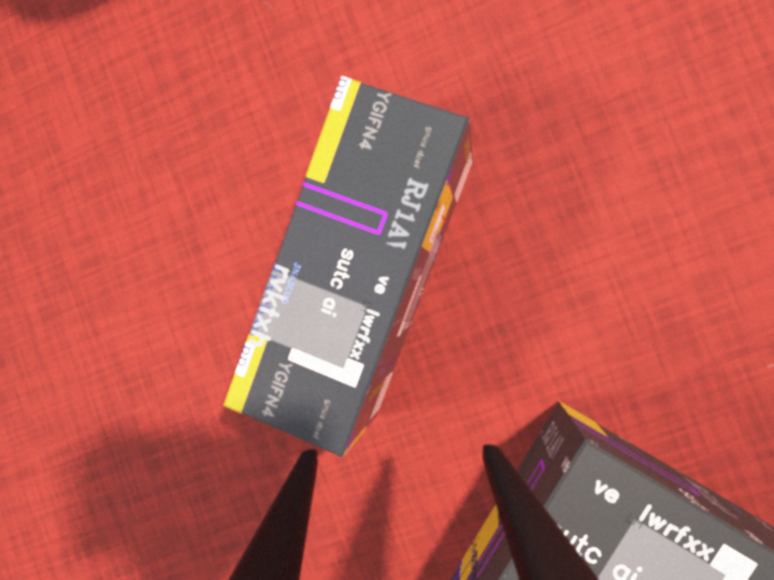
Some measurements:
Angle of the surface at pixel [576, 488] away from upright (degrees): 90 degrees
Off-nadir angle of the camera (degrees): 10 degrees
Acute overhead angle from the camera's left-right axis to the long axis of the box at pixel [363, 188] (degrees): 69 degrees
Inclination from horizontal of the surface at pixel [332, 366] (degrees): 0 degrees
